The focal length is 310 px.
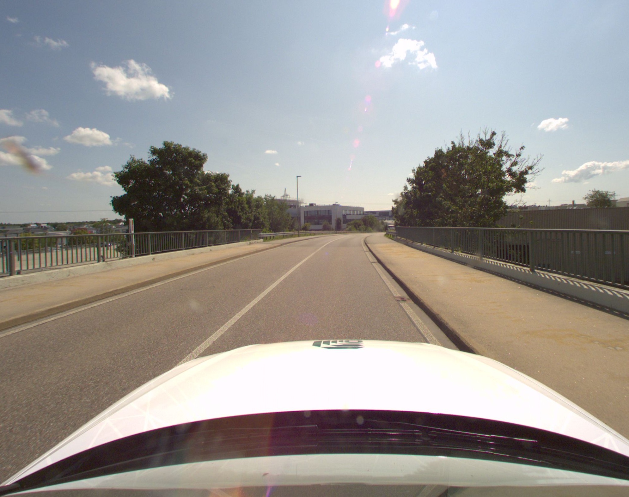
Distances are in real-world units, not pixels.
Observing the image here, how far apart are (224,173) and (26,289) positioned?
19.4 metres

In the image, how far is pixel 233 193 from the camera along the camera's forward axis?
27157mm

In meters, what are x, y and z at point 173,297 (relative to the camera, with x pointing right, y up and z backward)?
(-2.96, -1.01, -6.77)

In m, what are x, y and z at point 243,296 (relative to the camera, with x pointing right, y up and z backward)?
(-1.52, -1.02, -6.85)

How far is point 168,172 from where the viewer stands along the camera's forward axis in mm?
26275

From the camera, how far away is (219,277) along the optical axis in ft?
30.5

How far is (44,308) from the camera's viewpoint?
564cm

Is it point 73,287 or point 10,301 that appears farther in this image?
point 73,287

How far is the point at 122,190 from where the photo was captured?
25300mm

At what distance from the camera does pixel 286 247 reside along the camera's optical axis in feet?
72.3

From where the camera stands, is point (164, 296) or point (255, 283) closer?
point (164, 296)

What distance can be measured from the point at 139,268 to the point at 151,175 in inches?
595

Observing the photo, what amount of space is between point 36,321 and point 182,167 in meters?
21.9

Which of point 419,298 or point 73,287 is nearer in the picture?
point 419,298

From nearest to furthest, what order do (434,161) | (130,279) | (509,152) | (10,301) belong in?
1. (10,301)
2. (130,279)
3. (509,152)
4. (434,161)

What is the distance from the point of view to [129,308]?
6.03 m

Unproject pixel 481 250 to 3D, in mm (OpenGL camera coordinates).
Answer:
(5003, -76, -8902)

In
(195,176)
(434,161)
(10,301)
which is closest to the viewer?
(10,301)

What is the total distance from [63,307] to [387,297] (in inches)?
242

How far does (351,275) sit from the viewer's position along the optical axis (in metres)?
9.31

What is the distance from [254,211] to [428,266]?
81.5ft

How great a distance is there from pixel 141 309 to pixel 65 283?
366 cm

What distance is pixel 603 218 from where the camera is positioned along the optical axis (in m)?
34.9
